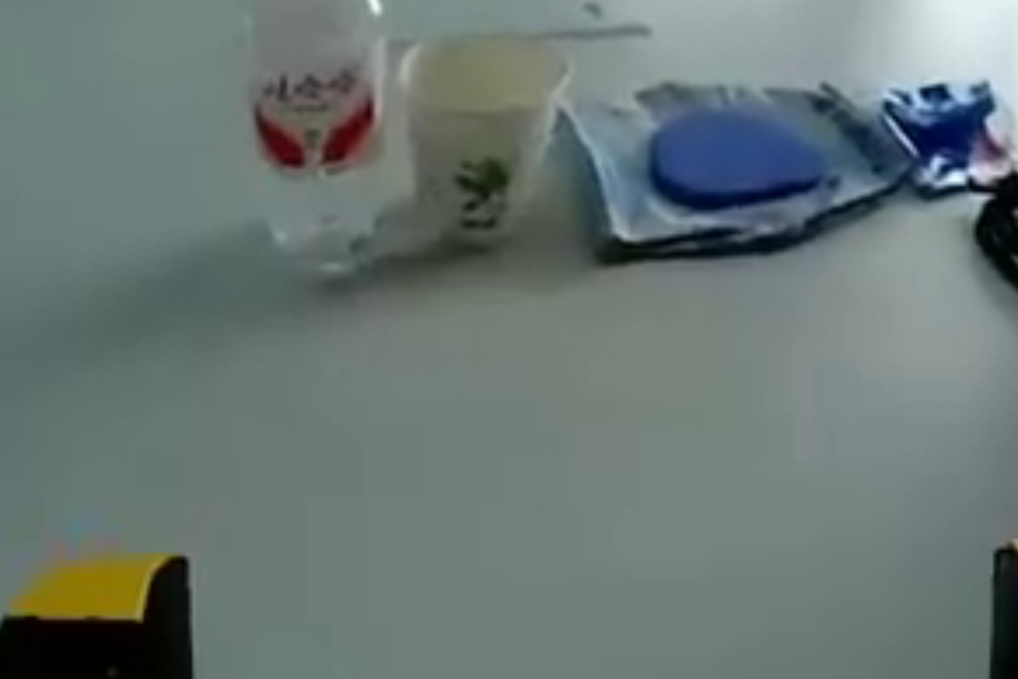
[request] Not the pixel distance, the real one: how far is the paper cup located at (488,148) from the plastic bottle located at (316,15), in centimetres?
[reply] Around 9.2 centimetres.
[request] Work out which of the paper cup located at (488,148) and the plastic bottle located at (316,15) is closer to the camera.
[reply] The plastic bottle.
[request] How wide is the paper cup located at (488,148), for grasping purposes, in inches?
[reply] Around 2.2 inches.
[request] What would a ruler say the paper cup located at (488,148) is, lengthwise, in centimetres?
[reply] Around 9.2 centimetres.
